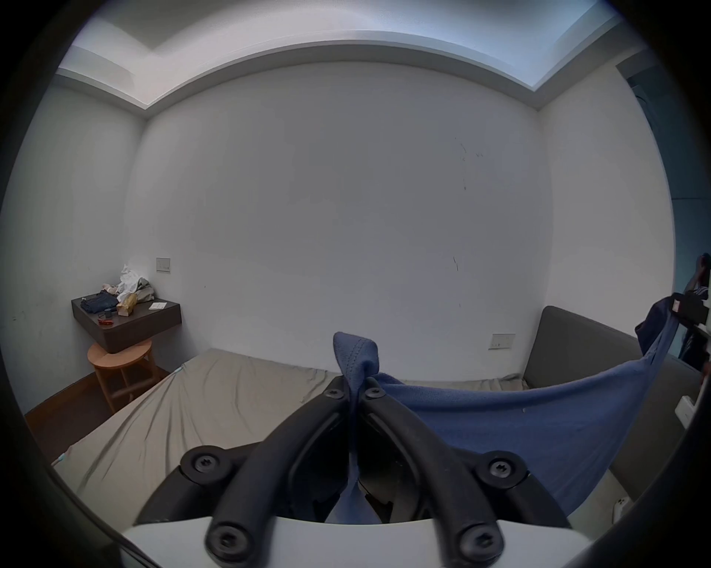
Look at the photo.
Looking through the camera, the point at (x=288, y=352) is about 106.8 centimeters away.
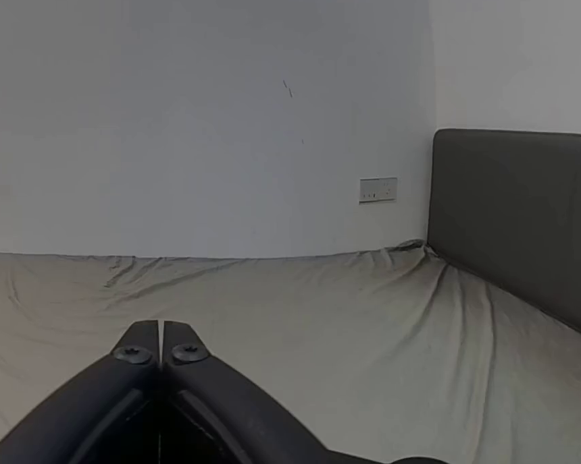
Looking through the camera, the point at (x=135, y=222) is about 134.8 centimeters away.
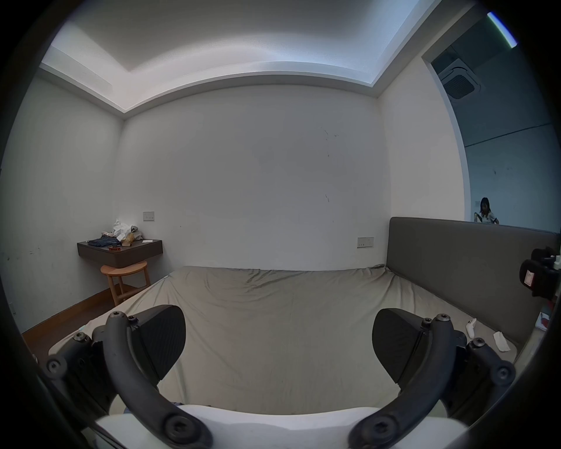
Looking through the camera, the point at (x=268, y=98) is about 133.4 centimeters away.
